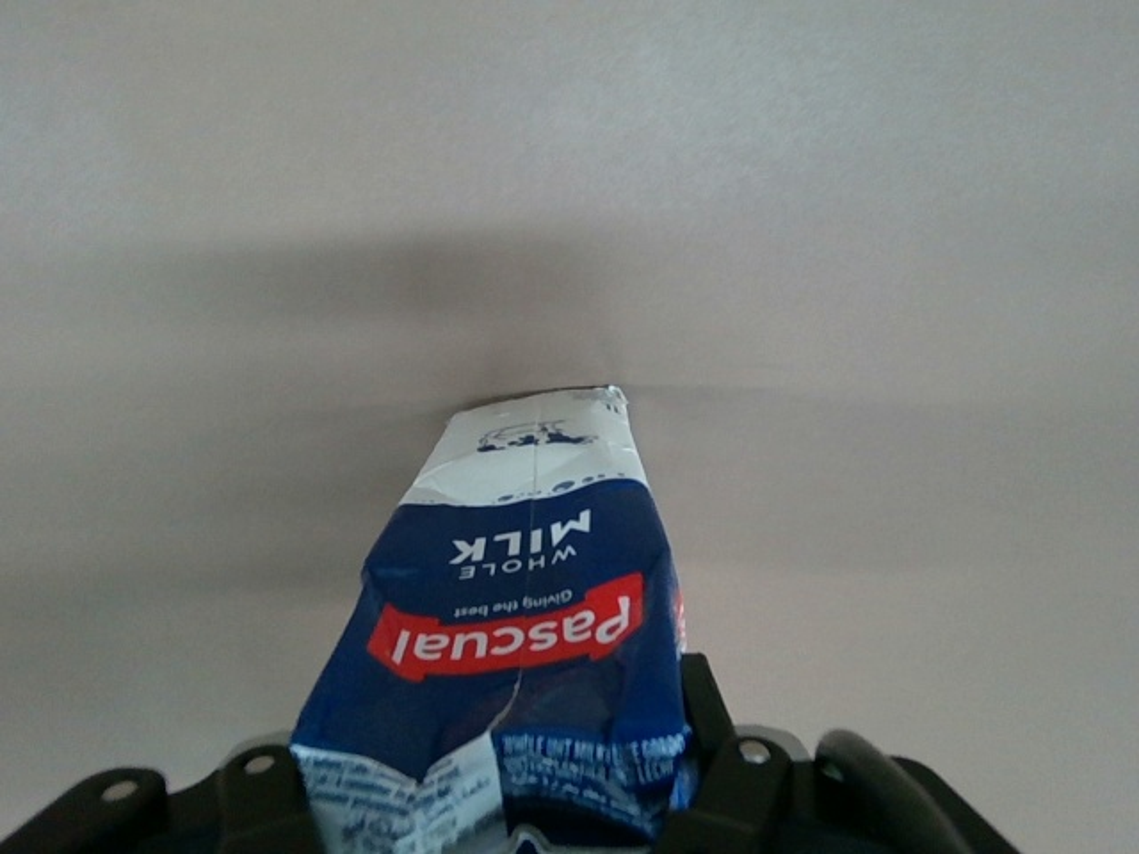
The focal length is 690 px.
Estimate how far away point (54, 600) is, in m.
0.31
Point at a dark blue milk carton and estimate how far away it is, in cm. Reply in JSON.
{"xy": [495, 698], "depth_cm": 10.9}
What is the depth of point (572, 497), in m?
0.17
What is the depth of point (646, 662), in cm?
11.4
